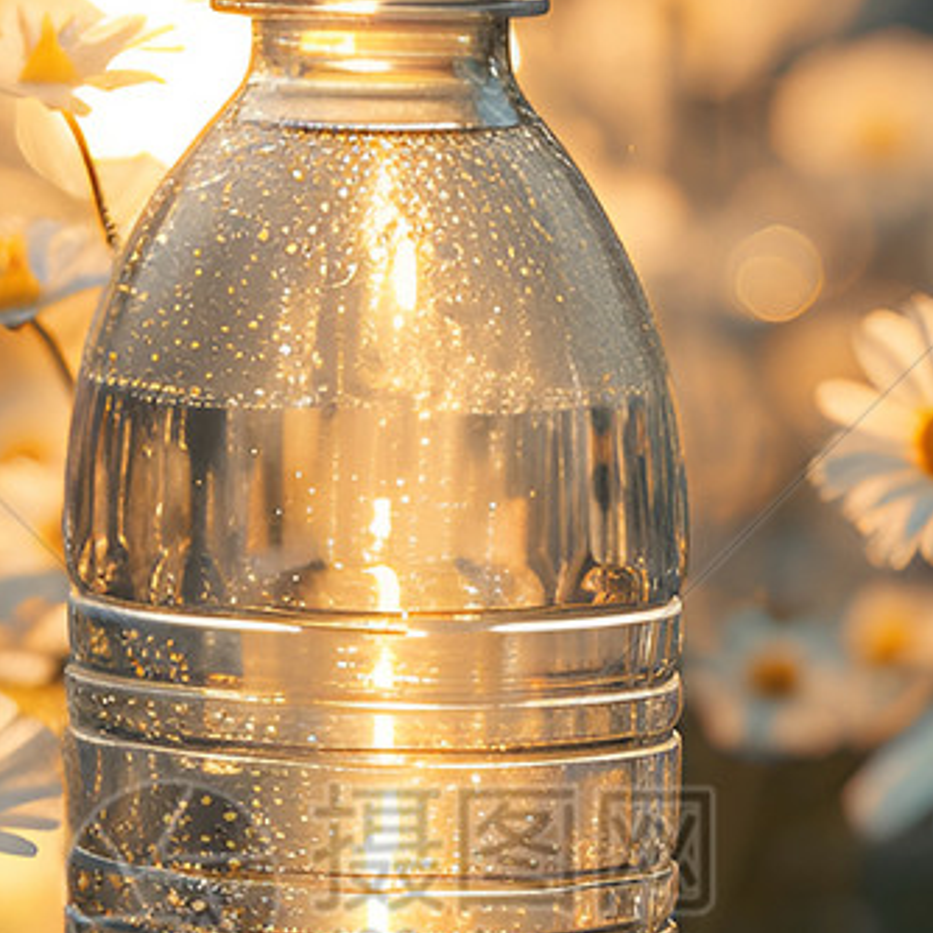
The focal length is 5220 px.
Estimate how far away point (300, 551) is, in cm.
58.5
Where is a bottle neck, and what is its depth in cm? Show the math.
Position in the image: (381, 54)
Opposite edges: (250, 51), (509, 57)
Span in pixels = sqrt((509 - 250)^2 + (57 - 51)^2) = 259 px
Physical span ≈ 2.8 cm
Distance = focal length * physical span / span in pixels = 5220 * 2.8 / 259 = 56.4 cm
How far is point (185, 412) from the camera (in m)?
0.578
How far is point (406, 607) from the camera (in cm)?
59.2
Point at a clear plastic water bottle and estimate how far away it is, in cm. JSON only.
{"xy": [375, 814], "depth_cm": 59.8}
